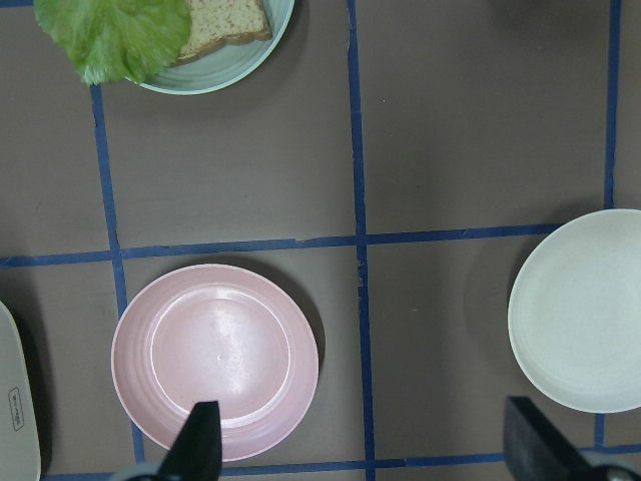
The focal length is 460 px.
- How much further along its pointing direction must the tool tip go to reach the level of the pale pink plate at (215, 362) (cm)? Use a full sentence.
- Counting only the direction the gripper points, the pale pink plate at (215, 362) is ahead of the jaw tips by 30.8 cm.
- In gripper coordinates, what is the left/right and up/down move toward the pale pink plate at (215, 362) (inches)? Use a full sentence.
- The alignment correction needed for the pale pink plate at (215, 362) in the gripper's own frame is 4.9 in to the left and 4.0 in down.
